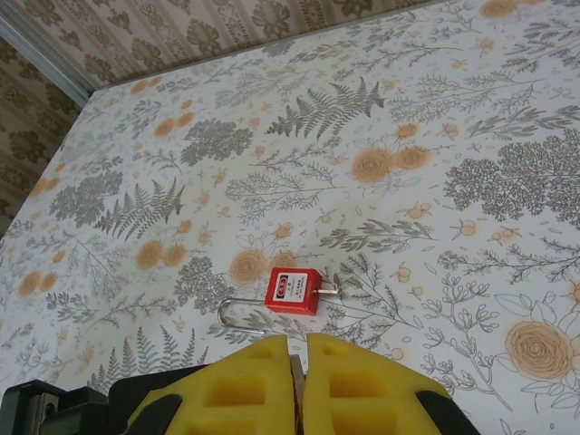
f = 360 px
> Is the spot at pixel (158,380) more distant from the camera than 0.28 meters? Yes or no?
no
